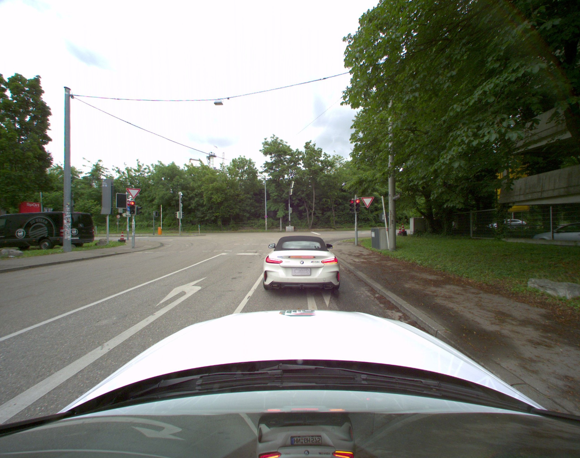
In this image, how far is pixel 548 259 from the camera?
6363 millimetres

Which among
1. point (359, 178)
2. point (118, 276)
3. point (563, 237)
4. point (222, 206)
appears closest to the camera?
point (118, 276)

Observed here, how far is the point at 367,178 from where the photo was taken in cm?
1620

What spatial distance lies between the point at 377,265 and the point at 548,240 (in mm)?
9080

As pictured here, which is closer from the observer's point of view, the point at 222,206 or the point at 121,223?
the point at 222,206

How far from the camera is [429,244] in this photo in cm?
1262

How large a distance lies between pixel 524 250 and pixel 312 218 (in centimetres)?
3215

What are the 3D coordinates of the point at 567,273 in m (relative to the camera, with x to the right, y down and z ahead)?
(6.22, 1.03, 4.94)

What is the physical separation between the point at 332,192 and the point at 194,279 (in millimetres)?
35057

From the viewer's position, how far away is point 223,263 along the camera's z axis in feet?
29.8

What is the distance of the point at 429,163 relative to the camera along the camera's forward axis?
558 centimetres

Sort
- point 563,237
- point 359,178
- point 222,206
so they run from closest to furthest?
point 563,237 → point 359,178 → point 222,206

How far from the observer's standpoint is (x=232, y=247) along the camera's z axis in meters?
15.0

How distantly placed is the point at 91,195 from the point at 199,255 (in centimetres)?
4740

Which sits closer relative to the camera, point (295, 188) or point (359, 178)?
point (359, 178)

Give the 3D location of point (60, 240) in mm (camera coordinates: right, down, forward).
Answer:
(-13989, 761, 13002)

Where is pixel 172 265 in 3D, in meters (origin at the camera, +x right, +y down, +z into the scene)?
(-4.84, 1.48, 8.63)

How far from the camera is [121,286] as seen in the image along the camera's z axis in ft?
18.7

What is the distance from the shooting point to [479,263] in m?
6.65

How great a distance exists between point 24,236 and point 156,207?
1101 inches

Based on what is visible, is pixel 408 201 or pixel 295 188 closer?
pixel 408 201

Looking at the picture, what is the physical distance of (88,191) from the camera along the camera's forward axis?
41.2 metres

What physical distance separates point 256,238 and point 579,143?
21674mm
